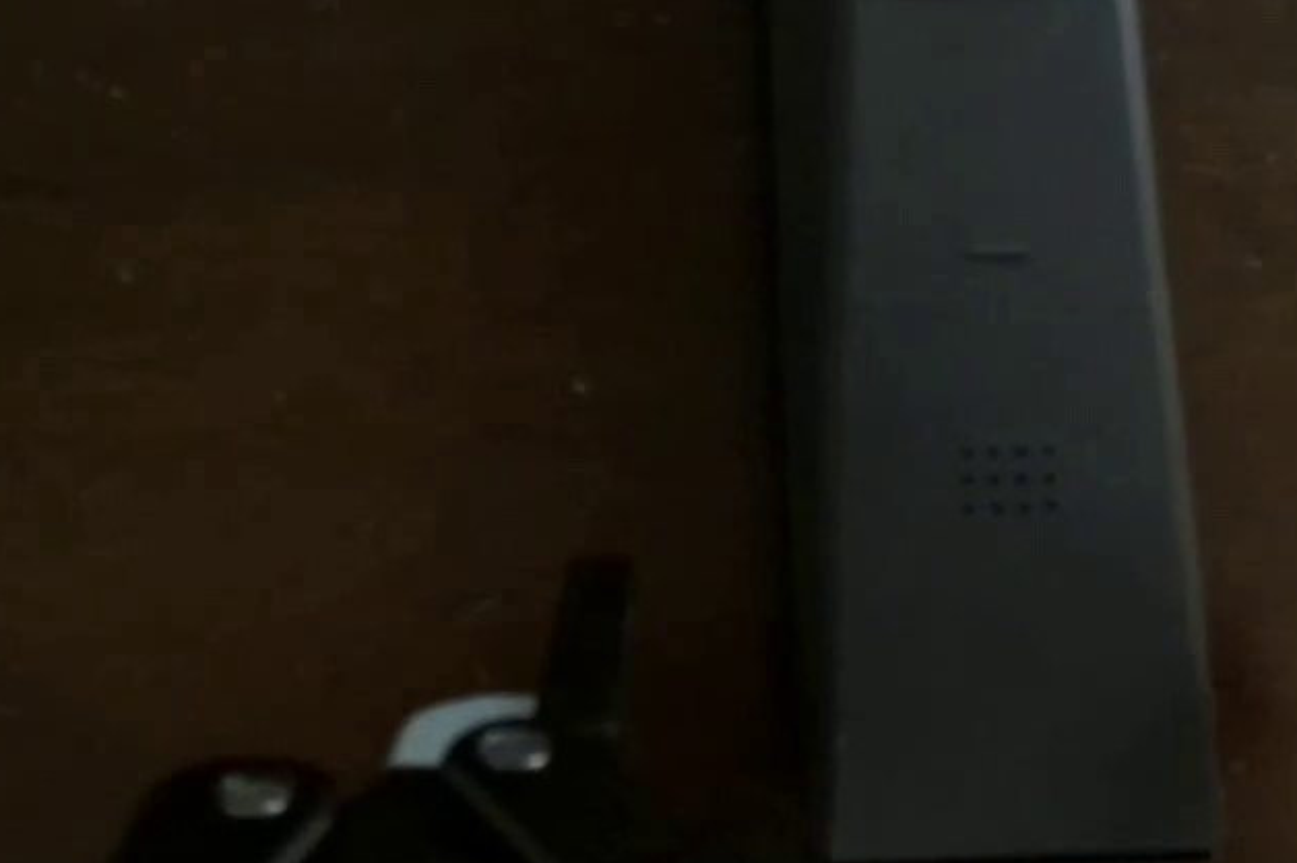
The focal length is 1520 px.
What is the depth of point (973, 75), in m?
0.17
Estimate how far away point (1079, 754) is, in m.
0.16
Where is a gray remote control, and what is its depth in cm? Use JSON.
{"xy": [998, 316], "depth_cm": 16.9}
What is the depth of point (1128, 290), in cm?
17.1
